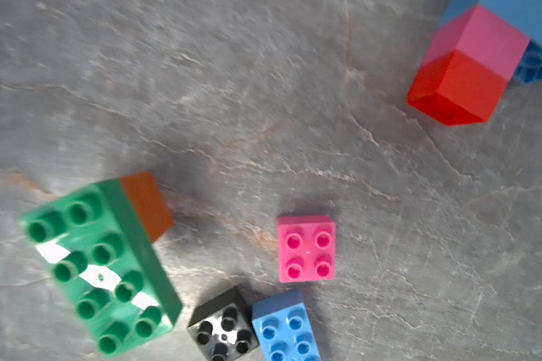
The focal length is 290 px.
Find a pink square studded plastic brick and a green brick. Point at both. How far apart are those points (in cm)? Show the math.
Pink square studded plastic brick: at (304, 234), depth ≈ 15.9 cm
Green brick: at (86, 230), depth ≈ 11.0 cm
Offset in the image plane ≈ 8.7 cm
Depth offset = 15.9 − 11.0 = 4.9 cm
Total distance = √(offset in the image plane² + depth offset²) = √(8.7² + 4.9²) = 10.0 cm
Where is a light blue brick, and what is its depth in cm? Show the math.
Position in the image: (282, 324)
Edges: (265, 358), (315, 342)
Size in pixels = √((315 − 265)² + (358 − 342)²) = 52 px
Physical size ≈ 3.1 cm
Distance = focal length × physical size / size in pixels = 290 × 3.1 / 52 = 17.3 cm
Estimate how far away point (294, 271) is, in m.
0.162
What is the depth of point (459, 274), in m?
0.195
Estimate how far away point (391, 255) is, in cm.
18.7
